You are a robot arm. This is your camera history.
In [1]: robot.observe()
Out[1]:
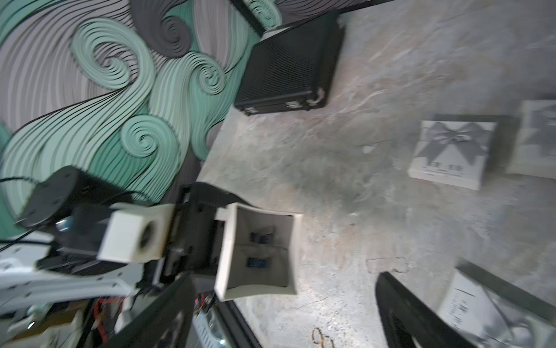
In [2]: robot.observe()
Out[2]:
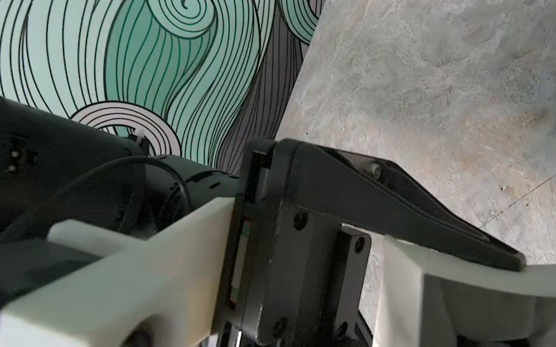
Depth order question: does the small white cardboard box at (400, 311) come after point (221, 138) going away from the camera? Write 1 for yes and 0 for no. 0
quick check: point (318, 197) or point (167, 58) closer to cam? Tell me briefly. Point (318, 197) sits closer.
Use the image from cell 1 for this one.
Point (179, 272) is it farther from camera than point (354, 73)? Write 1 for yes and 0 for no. 0
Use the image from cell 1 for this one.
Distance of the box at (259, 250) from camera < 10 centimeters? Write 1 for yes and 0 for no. 0
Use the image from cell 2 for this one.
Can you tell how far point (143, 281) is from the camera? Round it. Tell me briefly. It's 10 centimeters away.
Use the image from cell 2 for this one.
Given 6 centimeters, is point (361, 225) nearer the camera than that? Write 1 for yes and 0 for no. 0
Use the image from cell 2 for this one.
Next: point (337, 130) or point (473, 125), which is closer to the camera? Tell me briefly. Point (473, 125) is in front.
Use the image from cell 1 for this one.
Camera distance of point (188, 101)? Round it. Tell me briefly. It's about 70 centimeters away.
